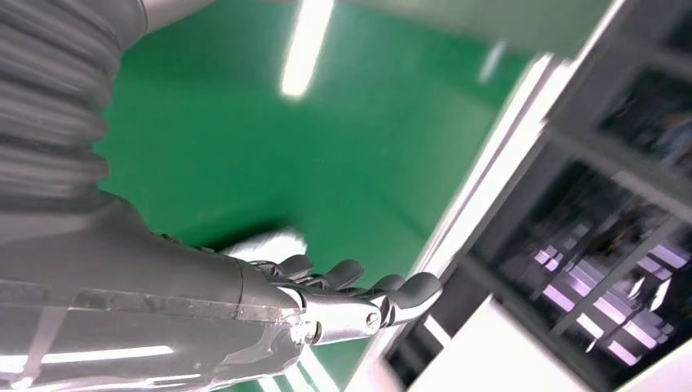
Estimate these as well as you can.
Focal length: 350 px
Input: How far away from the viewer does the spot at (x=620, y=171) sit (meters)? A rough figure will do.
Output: Its depth is about 1.98 meters.
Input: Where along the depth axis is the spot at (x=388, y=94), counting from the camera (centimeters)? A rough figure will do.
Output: About 41 centimeters.
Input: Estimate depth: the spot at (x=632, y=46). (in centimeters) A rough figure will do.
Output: About 191 centimeters.
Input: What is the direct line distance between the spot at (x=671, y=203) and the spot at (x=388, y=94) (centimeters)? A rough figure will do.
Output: Best guess: 219 centimeters.
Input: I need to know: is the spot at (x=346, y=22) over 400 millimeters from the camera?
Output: no
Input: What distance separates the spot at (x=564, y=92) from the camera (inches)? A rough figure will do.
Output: 85 inches from the camera.
